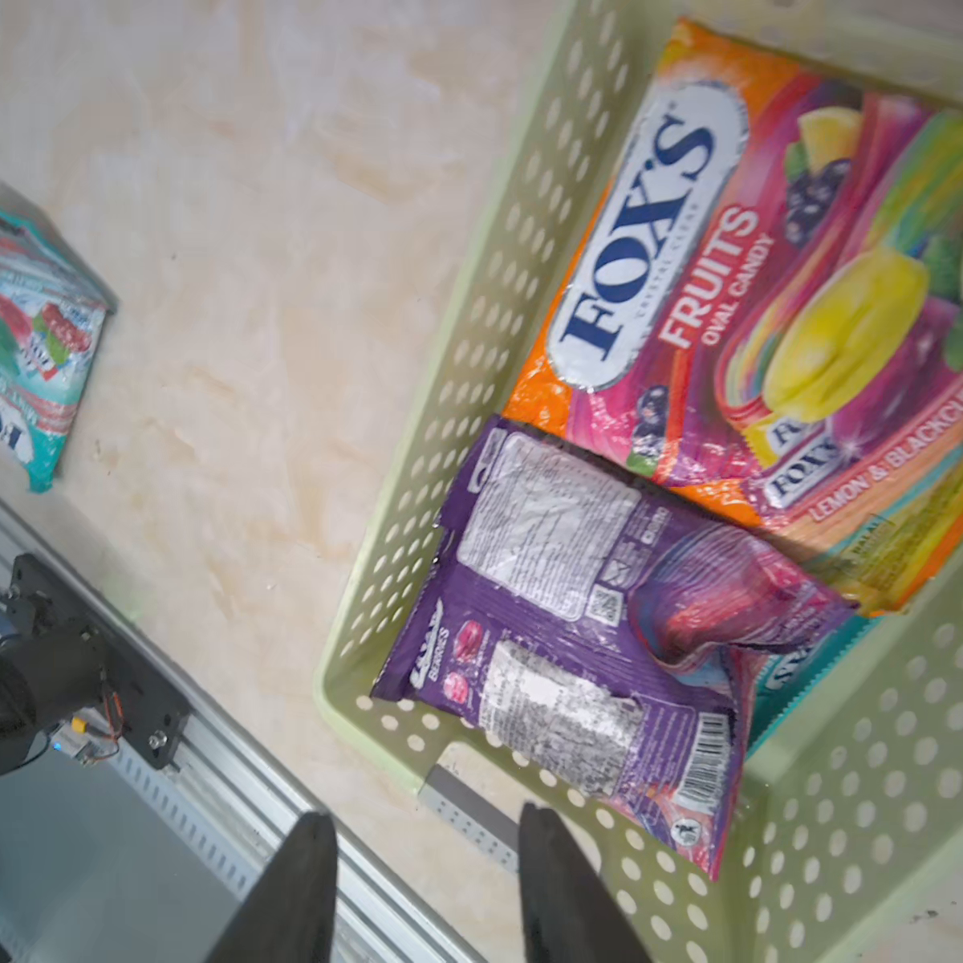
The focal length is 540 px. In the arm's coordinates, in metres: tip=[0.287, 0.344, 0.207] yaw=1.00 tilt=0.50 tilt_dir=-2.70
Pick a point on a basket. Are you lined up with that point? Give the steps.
Basket: pixel (961, 704)
Where the gripper would land: (582, 574)
Error right in the picture ≈ 0.126 m
Error up in the picture ≈ -0.025 m
Picture right, in the arm's axes = (cos(yaw), sin(yaw)) = (cos(1.00), sin(1.00)) = (0.540, 0.841)
Picture up, in the arm's axes = (-sin(yaw), cos(yaw)) = (-0.841, 0.540)
Move = error right × picture right + error up × picture up = 0.126 × (0.540, 0.841) + (-0.025) × (-0.841, 0.540) = (0.089, 0.092) m
Target = tip + move = (0.287, 0.344) + (0.089, 0.092) = (0.376, 0.436) m
Length of the move = √(0.089² + 0.092²) = 0.128 m
Lined up (within 0.02 m)? 0.128 ≥ 0.02, so no
